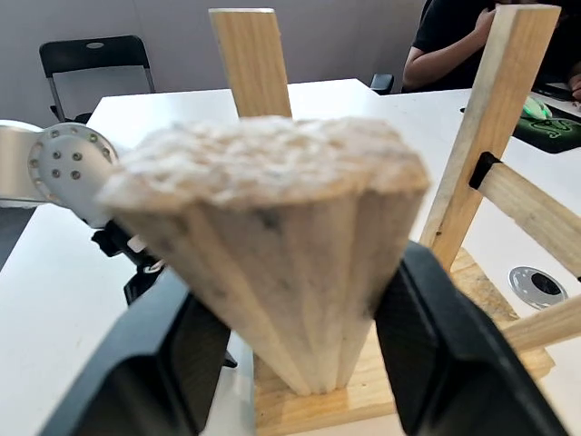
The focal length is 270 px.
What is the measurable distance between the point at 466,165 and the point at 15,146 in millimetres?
294

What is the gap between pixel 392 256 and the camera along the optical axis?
2.37 inches

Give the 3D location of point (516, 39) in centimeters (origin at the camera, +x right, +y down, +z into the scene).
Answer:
(10.2, -8.8, 12.4)

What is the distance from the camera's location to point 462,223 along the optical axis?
0.614 ft

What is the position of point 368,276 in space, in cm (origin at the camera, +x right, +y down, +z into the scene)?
(1.7, 1.0, 6.3)

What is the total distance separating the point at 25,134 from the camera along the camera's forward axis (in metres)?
0.189

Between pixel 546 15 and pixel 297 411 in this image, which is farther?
pixel 297 411

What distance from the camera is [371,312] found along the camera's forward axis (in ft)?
0.252

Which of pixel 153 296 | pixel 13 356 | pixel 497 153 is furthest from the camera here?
pixel 13 356

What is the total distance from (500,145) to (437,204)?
48 mm

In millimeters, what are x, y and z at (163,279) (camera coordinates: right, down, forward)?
(-31, 11, 65)

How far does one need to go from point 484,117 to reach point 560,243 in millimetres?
73

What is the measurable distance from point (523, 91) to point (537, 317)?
117mm

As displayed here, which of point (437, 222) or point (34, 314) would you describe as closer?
point (437, 222)

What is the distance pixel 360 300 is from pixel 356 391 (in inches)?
5.55

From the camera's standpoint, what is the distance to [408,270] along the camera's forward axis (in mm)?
64

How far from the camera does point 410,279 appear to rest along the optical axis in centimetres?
6.3

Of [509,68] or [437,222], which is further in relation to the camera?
[437,222]

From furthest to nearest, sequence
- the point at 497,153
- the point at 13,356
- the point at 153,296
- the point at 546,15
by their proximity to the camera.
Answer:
the point at 13,356 → the point at 497,153 → the point at 546,15 → the point at 153,296

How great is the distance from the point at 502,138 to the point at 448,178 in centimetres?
3.3

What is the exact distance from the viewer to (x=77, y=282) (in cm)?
28.0

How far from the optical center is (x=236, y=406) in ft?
0.635

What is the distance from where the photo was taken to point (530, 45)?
0.413 ft
